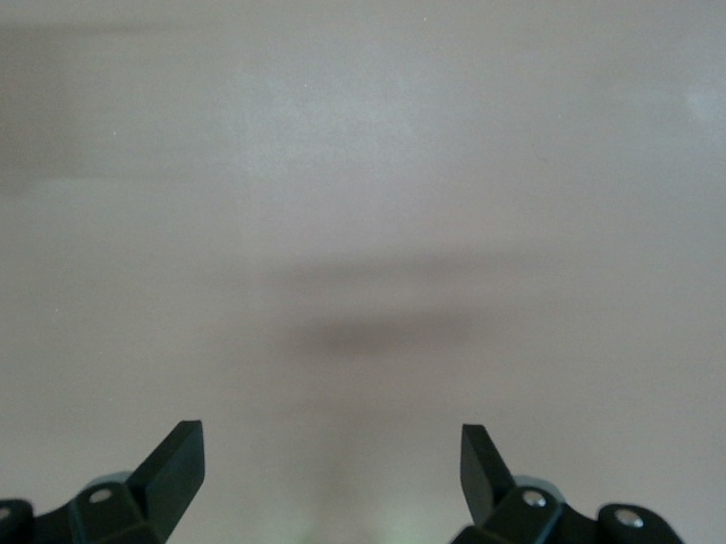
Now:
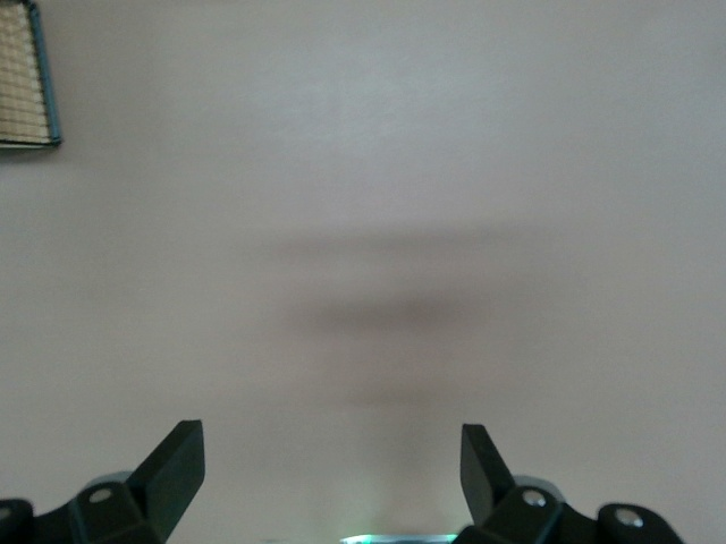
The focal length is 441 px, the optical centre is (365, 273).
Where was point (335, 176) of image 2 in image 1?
[245, 196]
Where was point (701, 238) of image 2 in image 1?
[596, 251]
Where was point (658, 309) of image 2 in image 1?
[562, 320]
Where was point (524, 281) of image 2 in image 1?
[433, 295]
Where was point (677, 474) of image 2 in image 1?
[593, 480]
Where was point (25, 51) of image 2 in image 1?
out of view
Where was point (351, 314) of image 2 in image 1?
[266, 331]
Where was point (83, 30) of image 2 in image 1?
out of view
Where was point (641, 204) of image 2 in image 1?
[538, 220]
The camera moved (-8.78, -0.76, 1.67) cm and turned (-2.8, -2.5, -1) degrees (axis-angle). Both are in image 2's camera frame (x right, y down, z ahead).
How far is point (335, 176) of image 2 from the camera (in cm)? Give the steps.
Same point in image 1: (245, 196)
Lens distortion: small
Corrected for the turn = (245, 196) rotated by (2.8, 2.5, 1) degrees = (266, 173)
Parallax in x = 266 - 335 = -69 px
Pixels from centre = 266 - 365 = -99 px
Depth = (focal length * move right - pixels from centre * move ahead) / parallax = (441 * (-8.78) - (-99) * 1.67) / (-69) = (-3871.98 - (-165.33)) / (-69) = -3706.65 / (-69) = 53.7 cm
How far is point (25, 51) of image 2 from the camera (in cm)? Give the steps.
Same point in image 1: out of view, so can't triangulate
Estimated depth: about 48.9 cm
